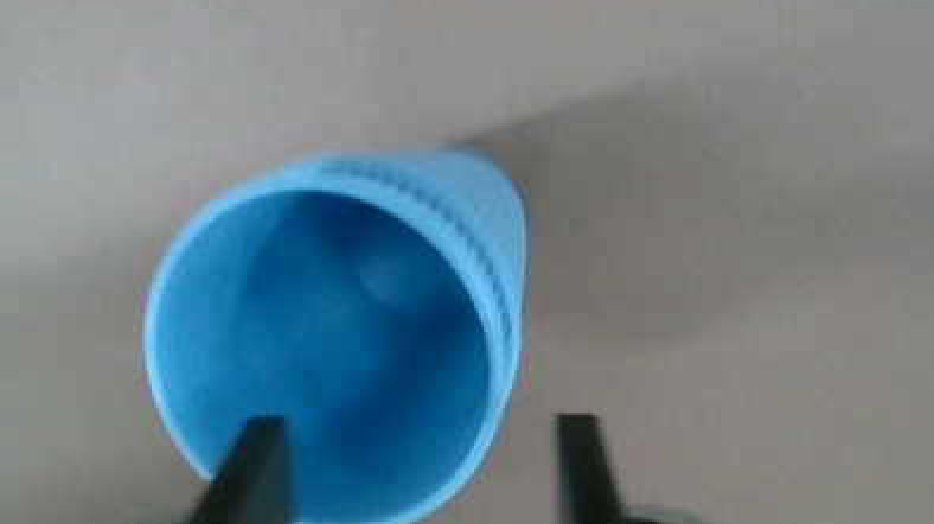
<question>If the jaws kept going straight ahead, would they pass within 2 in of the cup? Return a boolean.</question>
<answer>True</answer>
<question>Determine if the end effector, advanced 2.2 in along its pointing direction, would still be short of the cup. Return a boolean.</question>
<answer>True</answer>
